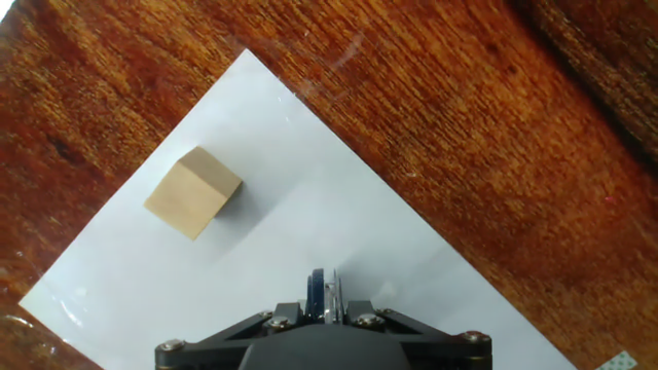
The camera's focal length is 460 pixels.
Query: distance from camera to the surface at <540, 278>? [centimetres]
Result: 26.0 centimetres.
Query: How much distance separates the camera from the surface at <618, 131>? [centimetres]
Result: I'd say 23.3 centimetres.
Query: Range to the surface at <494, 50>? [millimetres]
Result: 224 millimetres or so.
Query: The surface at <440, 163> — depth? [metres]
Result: 0.243 metres from the camera.
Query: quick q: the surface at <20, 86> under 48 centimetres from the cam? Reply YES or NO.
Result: YES
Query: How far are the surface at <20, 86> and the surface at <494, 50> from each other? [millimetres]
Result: ~240 millimetres
